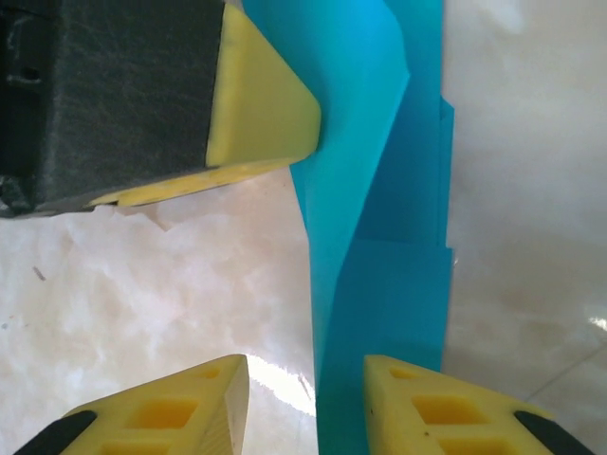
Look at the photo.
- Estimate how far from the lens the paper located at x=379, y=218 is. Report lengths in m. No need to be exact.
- Approximately 0.11 meters.
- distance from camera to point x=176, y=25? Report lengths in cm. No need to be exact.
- Approximately 7 centimeters.
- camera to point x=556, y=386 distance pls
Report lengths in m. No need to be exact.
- Approximately 0.09 meters.
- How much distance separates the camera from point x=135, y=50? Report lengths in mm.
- Approximately 67 millimeters.
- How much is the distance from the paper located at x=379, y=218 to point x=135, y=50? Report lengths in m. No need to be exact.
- Approximately 0.07 meters.
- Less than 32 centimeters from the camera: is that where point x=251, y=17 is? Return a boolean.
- True
